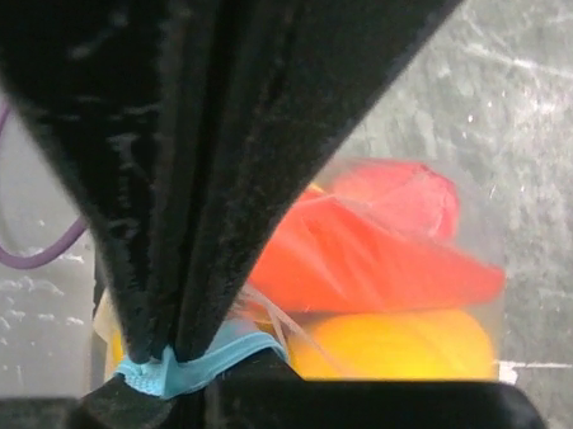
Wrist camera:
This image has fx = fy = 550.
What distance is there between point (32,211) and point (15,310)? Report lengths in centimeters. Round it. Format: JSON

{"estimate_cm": 7}

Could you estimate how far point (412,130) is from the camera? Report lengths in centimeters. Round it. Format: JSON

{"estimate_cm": 36}

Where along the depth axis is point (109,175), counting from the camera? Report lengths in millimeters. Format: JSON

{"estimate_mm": 43}

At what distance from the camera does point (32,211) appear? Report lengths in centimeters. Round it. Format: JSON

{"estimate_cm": 36}

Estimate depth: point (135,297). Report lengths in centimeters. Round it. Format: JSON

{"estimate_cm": 6}

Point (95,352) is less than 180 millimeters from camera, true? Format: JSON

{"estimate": false}

